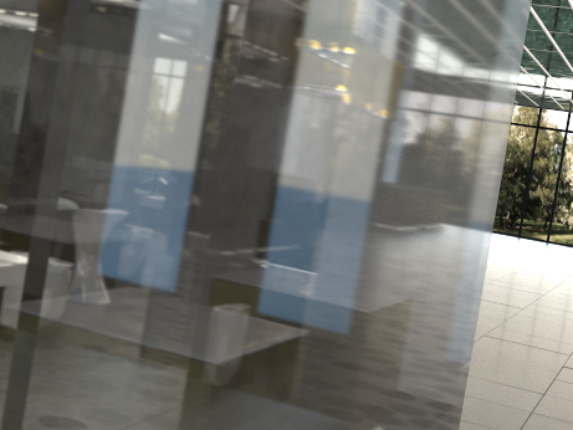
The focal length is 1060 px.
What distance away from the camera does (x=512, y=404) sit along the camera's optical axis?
11.6 m

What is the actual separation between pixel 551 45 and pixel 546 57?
280 cm

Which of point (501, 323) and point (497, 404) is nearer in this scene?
point (497, 404)

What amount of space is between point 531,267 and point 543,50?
6625 mm

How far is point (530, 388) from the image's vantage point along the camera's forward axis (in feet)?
41.8

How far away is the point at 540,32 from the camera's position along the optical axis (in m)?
25.7

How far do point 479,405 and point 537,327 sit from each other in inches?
297

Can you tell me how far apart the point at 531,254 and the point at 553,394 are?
2660cm

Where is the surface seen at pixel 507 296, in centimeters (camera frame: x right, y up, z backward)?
(450, -162, -2264)

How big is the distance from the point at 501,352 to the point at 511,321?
147 inches

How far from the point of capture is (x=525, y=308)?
2093 cm

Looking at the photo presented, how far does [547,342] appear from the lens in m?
16.9

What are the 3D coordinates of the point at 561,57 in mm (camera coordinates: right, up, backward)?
(7475, 4326, -29919)

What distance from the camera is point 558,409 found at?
11831 millimetres

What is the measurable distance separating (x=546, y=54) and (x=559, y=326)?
12351 mm

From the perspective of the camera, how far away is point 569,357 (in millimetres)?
15722

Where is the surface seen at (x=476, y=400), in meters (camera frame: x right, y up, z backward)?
(1.94, -1.89, -11.44)

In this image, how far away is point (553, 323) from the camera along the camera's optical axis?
19.4 m

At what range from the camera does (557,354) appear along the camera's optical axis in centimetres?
1576
